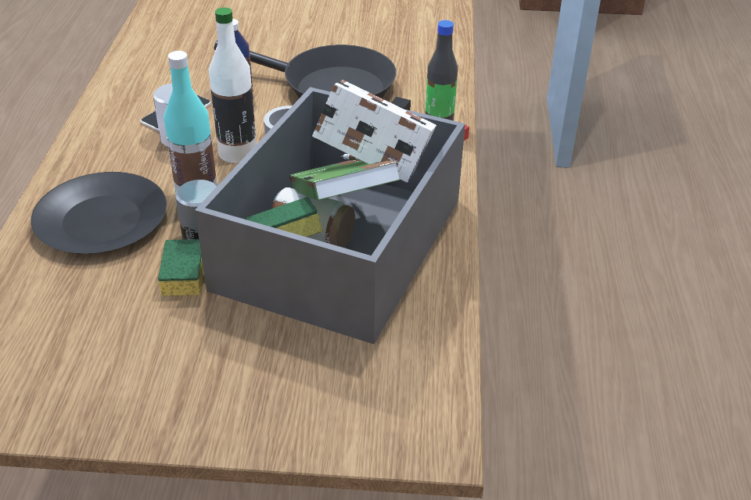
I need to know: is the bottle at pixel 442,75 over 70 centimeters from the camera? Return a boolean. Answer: True
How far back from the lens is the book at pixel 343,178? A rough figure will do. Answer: It's roughly 145 centimeters from the lens.
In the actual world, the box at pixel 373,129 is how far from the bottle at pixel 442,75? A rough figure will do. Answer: Roughly 35 centimeters.
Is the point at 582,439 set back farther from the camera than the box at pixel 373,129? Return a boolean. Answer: True
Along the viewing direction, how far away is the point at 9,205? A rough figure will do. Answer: 296 centimeters or so.
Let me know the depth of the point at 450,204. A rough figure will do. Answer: Around 166 centimeters.
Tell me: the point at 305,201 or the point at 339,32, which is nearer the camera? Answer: The point at 305,201 is nearer.
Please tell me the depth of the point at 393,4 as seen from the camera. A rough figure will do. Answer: Approximately 234 centimeters.
